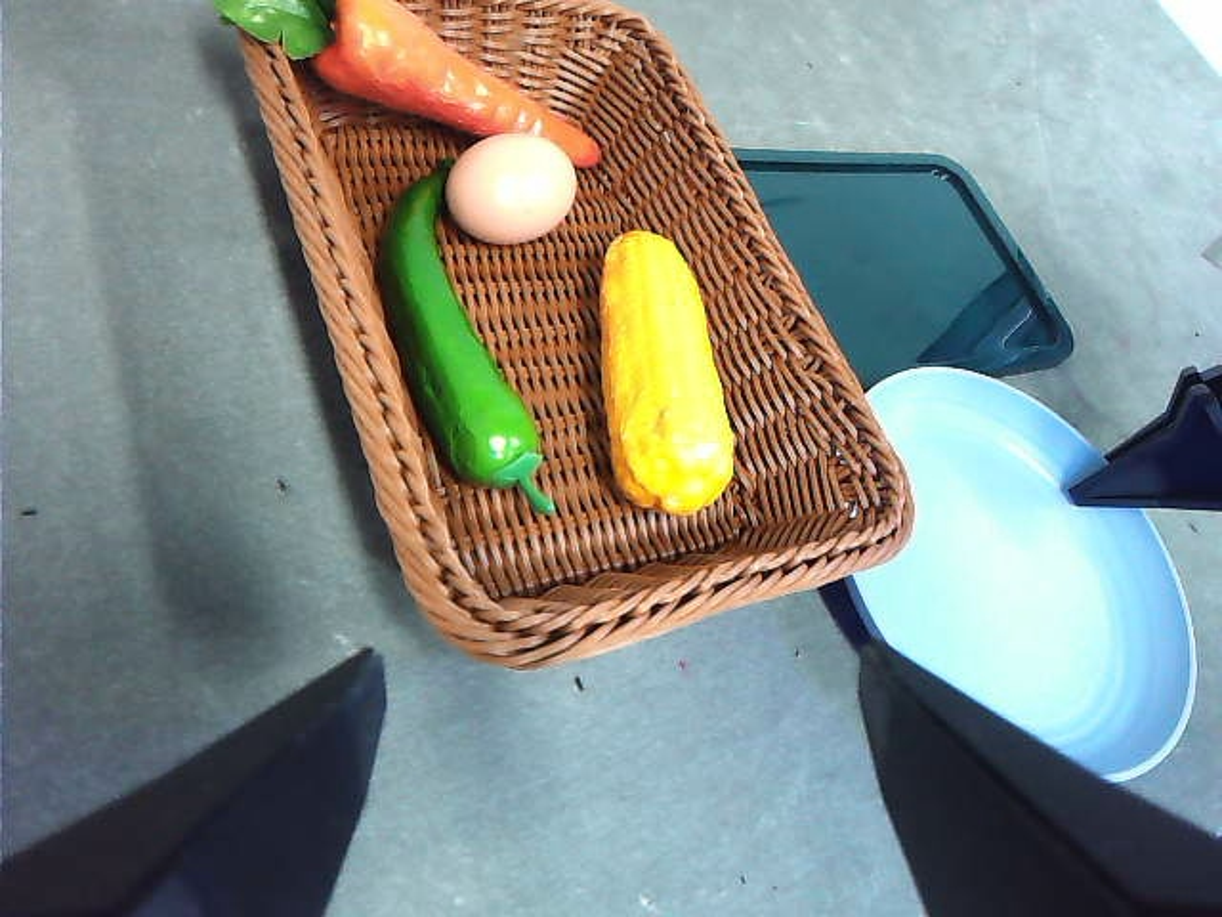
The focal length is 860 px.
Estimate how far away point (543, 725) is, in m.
0.30
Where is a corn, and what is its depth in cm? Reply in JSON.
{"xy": [663, 369], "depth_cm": 32.3}
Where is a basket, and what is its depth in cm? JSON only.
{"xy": [476, 593], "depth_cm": 24.4}
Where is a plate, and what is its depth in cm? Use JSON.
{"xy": [1014, 572], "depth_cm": 42.7}
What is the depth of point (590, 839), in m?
0.29
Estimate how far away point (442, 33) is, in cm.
39.2
